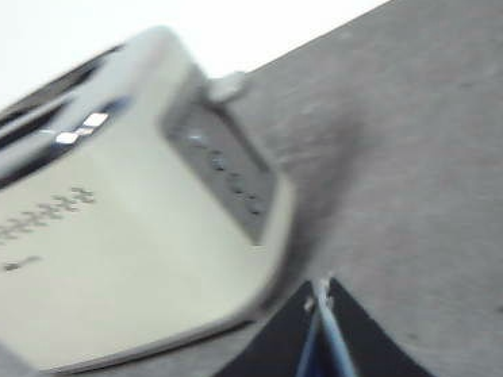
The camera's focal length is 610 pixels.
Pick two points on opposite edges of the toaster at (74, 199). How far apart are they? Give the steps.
Physical span ~ 22.7 cm
Opposite edges: (4, 109), (186, 341)
Apparent span = sqrt((186 - 4)**2 + (341 - 109)**2) = 295 px
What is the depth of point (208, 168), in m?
0.387
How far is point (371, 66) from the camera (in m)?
0.642
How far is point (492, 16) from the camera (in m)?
0.582
